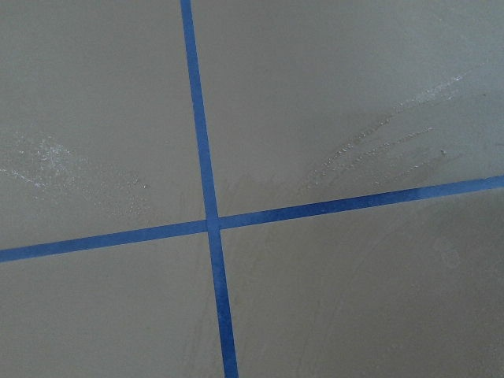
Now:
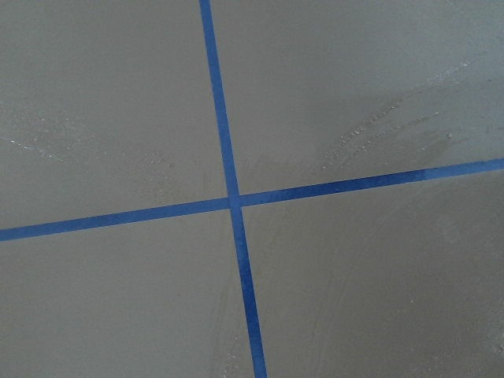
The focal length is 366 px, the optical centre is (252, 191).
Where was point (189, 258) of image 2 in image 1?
[162, 286]
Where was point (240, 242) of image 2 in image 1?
[218, 269]
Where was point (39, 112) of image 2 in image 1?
[15, 133]
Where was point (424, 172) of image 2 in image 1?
[418, 191]
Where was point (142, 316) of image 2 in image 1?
[110, 350]
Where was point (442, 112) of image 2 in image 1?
[434, 128]
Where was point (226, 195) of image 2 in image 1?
[204, 217]
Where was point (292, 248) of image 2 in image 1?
[275, 275]
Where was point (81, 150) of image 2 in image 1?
[54, 171]
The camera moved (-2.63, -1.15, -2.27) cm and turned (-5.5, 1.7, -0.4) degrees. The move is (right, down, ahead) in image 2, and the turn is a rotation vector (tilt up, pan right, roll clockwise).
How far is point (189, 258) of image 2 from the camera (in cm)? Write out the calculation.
Same point in image 1: (162, 286)
Lens distortion: small
Without the rotation = (162, 286) rotated by (5.5, -1.7, 0.4) degrees = (152, 249)
Parallax in x = 152 - 189 = -37 px
Pixels from centre = 152 - 252 = -100 px
Depth = (focal length × move right - pixels from centre × move ahead) / parallax = (366 × (-2.63) - (-100) × (-2.27)) / (-37) = (-962.58 - 227) / (-37) = -1189.58 / (-37) = 32.2 cm
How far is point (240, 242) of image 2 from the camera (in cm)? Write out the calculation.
Same point in image 1: (218, 269)
Lens distortion: small
Without the rotation = (218, 269) rotated by (5.5, -1.7, 0.4) degrees = (207, 233)
Parallax in x = 207 - 240 = -33 px
Pixels from centre = 207 - 252 = -45 px
Depth = (focal length × move right - pixels from centre × move ahead) / parallax = (366 × (-2.63) - (-45) × (-2.27)) / (-33) = (-962.58 - 102.15) / (-33) = -1064.73 / (-33) = 32.3 cm
